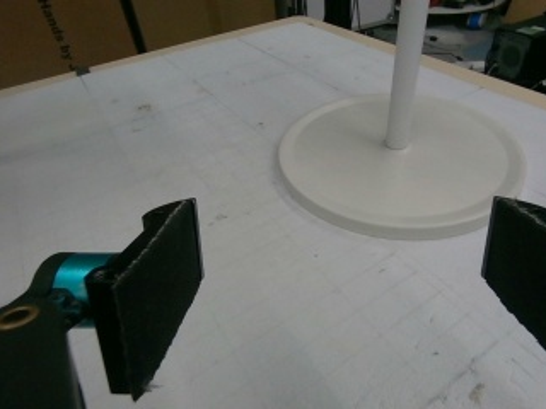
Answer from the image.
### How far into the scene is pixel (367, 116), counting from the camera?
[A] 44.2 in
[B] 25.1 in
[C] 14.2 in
C

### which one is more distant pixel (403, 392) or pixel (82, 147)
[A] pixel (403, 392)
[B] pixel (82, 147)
B

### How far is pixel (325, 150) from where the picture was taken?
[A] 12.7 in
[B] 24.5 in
A

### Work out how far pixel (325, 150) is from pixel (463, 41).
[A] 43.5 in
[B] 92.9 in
B

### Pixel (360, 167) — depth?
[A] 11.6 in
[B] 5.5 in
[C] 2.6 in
A

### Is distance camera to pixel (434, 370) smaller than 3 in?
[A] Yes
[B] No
B

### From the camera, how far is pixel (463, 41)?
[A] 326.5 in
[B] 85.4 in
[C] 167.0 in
B

